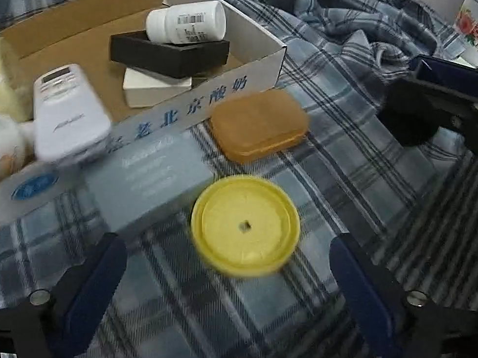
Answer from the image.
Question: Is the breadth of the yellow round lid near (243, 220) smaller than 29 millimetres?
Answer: No

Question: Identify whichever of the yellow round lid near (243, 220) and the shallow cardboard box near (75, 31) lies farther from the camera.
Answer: shallow cardboard box

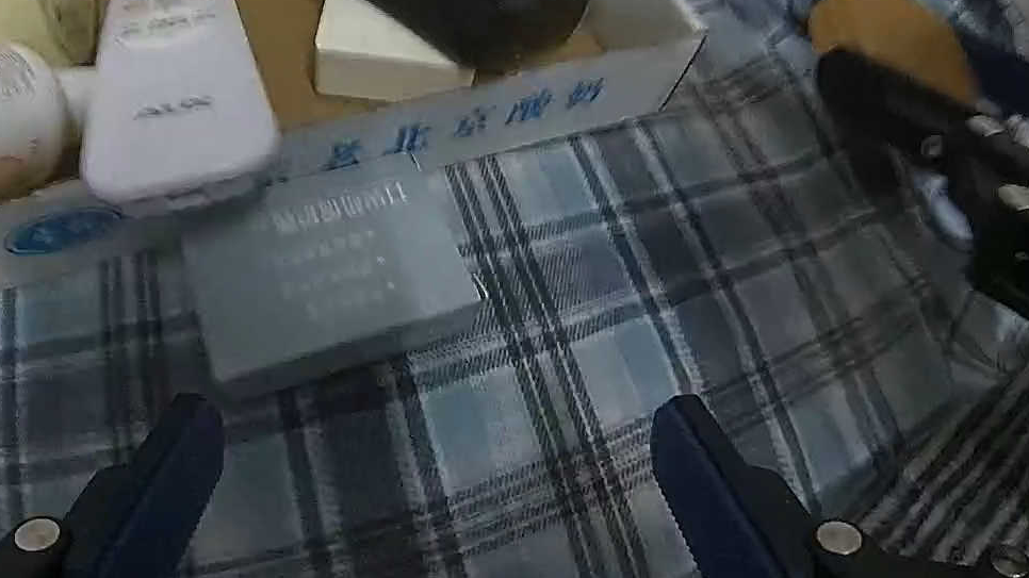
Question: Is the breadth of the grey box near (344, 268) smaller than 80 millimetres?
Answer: Yes

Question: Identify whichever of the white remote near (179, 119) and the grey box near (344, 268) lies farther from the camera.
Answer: grey box

